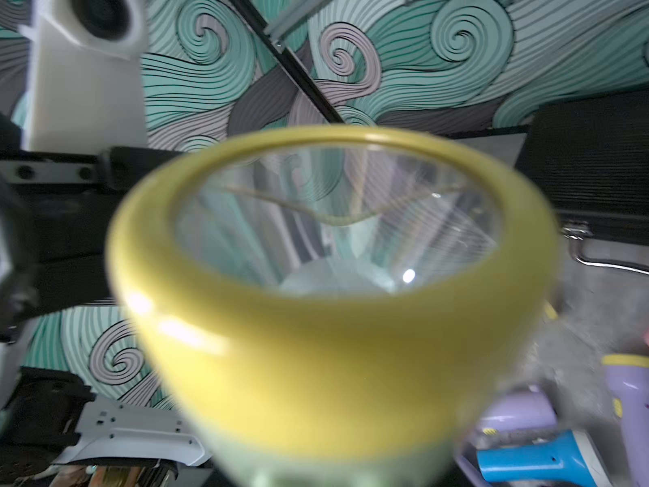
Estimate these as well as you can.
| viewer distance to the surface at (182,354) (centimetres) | 5.0 |
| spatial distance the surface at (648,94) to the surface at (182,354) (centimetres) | 58.7 |
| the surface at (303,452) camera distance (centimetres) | 6.4 |
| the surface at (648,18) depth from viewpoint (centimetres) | 34.0 |
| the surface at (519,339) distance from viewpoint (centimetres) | 5.9 |
